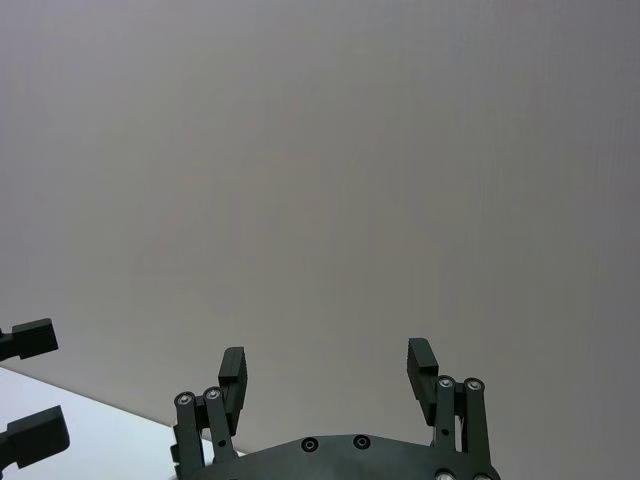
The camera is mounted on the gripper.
the point at <297, 258> depth (from camera) - 12.6 in.
the point at <421, 58> → the point at <597, 289> length - 6.9 in.
closest to lens, the point at <514, 296> or the point at <172, 276> - The point at <514, 296>.
line length the point at <297, 258> to the point at <141, 372> - 10.2 in.
the point at <421, 58> z-depth - 9.7 in.
the point at <597, 289> or the point at <141, 372> farther away - The point at <141, 372>.
distance from the point at <514, 296> to the point at <478, 339> - 1.5 in.
